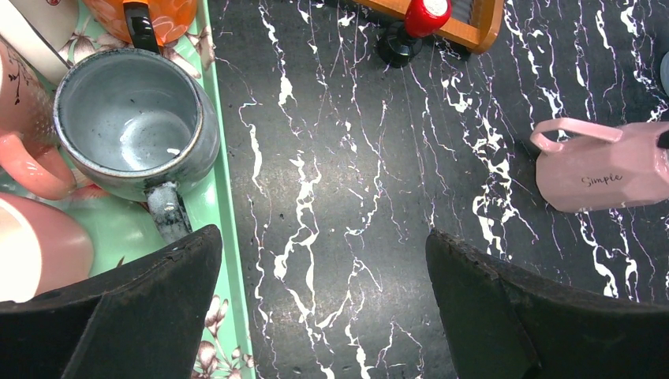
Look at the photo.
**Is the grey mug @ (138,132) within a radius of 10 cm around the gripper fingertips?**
no

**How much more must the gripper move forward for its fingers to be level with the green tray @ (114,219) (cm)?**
7.3 cm

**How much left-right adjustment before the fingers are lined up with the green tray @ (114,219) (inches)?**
left 6.5 in

